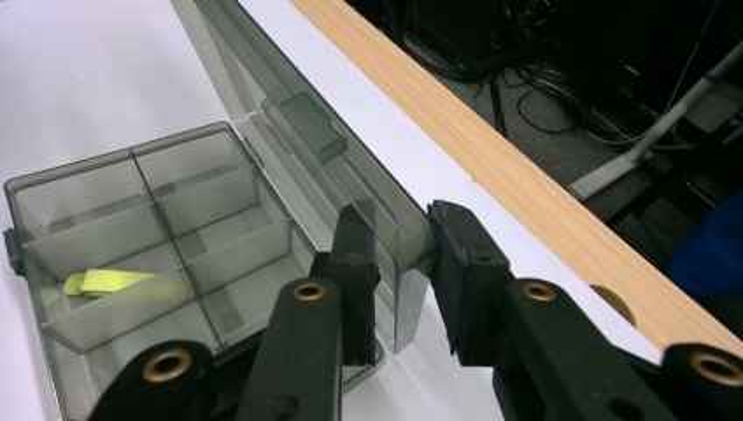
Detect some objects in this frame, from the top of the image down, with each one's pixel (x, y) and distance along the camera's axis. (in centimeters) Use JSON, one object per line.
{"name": "black cable", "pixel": [500, 125], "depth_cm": 150.6}
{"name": "gray metal pole", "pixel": [584, 188], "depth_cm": 133.5}
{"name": "blue fabric item", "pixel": [708, 262], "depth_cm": 78.7}
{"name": "yellow-green plastic clip", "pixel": [93, 283], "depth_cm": 21.4}

